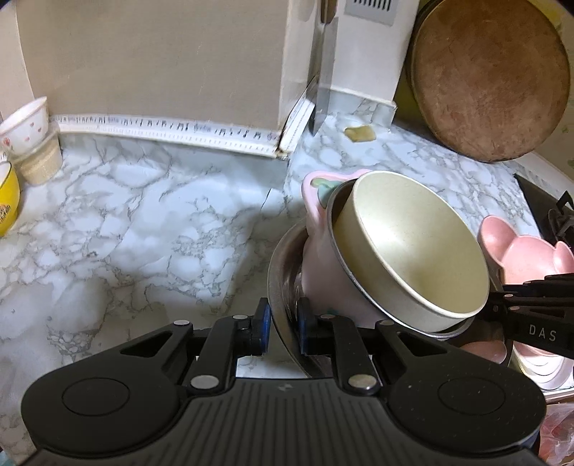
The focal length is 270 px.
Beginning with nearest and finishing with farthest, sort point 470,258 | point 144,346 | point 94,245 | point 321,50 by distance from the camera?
1. point 144,346
2. point 470,258
3. point 94,245
4. point 321,50

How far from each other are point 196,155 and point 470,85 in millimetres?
455

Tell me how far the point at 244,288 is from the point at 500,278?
0.260 metres

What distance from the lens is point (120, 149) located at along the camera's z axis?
315mm

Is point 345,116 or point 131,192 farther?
point 345,116

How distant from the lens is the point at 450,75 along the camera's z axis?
323 mm

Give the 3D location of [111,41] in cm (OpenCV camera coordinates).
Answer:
(-20.2, -23.0, 19.9)

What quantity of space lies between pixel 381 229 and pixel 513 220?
0.376m

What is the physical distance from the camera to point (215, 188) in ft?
1.021

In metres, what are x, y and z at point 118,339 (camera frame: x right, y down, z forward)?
(-0.145, 0.088, 0.192)

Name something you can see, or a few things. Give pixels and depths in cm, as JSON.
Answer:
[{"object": "steel bowl", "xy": [283, 283], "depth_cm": 14.7}, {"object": "marble counter", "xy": [143, 229], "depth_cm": 26.6}]

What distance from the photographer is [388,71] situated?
0.368 meters

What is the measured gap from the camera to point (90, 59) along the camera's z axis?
0.714 ft

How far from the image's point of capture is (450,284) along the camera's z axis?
158 mm

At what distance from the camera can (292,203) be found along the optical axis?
30.6cm

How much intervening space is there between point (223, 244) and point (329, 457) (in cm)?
24.0

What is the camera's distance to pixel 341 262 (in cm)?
12.2

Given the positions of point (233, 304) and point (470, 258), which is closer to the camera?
point (470, 258)
